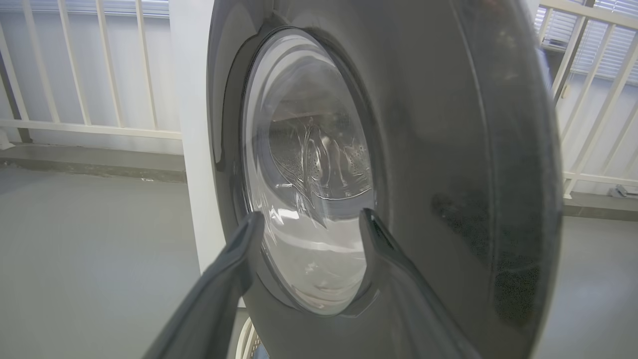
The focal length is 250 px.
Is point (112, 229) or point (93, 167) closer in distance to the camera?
point (112, 229)

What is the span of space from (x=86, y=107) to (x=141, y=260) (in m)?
0.932

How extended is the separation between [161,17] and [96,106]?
56.3cm

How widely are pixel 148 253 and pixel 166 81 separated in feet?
2.557

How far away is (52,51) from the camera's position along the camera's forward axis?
1055 mm

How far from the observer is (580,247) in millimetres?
978

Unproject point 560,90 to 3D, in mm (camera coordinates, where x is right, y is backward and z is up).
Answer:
(1100, -1045, 372)

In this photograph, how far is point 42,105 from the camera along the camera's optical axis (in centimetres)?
116.2

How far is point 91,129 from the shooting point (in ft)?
3.981

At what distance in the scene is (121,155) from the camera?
132.8 cm

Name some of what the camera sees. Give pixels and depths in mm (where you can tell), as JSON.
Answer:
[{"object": "white railing", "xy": [78, 75], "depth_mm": 1107}, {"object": "washing machine door", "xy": [448, 149]}]

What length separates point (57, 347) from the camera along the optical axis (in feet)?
1.620

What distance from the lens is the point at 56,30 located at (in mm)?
1017

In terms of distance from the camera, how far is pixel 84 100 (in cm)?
116.1

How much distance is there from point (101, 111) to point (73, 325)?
3.426ft

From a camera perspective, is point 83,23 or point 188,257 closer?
point 188,257

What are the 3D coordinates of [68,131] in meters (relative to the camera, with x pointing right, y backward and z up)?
(-1.309, -1.276, 0.226)

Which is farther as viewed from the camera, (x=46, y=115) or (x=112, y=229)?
(x=46, y=115)
